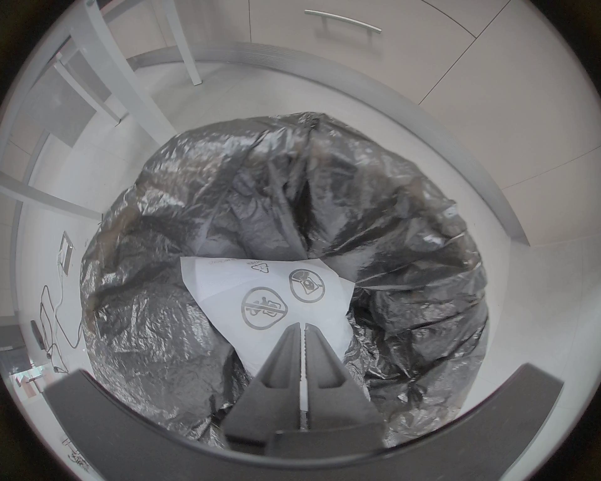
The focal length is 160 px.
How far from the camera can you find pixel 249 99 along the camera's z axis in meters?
0.332

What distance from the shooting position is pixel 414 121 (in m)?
0.333

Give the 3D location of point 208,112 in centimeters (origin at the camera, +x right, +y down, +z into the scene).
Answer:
(-23.8, -33.0, 31.5)

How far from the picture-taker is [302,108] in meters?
0.344

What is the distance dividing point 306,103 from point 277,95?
8.3cm

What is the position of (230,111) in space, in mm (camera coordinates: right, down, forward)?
(-176, -325, 322)

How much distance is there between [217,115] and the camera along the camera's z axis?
1.039ft

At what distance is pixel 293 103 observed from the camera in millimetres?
344

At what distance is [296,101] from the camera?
1.134 ft

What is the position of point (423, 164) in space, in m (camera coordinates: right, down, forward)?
(0.348, -0.217, 0.365)

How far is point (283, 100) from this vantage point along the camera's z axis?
0.342m

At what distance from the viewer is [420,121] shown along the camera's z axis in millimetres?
318

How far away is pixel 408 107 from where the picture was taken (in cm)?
29.9
